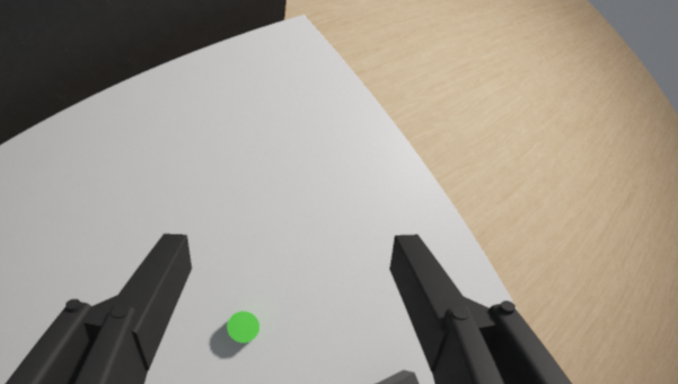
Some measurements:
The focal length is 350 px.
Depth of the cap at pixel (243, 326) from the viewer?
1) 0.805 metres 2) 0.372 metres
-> 2
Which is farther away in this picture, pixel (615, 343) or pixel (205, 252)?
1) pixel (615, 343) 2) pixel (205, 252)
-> 1
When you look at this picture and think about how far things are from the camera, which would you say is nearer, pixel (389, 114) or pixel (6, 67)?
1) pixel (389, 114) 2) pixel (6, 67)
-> 2
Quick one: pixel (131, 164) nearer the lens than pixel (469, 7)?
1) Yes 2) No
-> 1
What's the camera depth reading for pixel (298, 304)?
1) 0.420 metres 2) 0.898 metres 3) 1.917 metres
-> 1
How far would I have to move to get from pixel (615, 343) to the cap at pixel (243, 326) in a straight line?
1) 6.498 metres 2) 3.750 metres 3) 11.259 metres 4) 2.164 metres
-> 4
